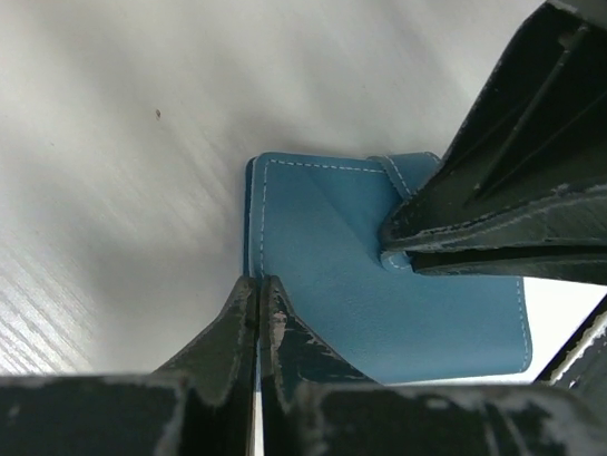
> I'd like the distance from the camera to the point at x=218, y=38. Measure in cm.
15.6 centimetres.
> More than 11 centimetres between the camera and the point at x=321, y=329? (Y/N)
Y.
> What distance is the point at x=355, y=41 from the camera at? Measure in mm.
174 millimetres.
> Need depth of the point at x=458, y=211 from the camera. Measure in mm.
134 millimetres.
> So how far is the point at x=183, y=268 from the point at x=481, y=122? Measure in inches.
3.9 inches.
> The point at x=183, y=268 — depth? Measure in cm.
15.2 centimetres.
